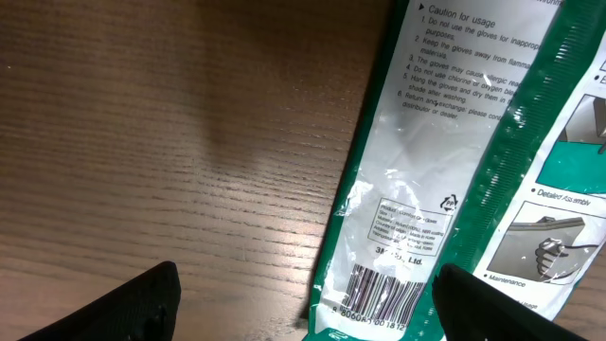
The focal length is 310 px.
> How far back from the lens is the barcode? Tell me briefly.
The barcode appears at a camera distance of 15.8 centimeters.
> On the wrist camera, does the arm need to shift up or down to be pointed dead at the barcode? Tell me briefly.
In image space, the end effector points at the barcode after moving down.
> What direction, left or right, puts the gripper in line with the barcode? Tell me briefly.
The lateral correction needed for the barcode is to the right.
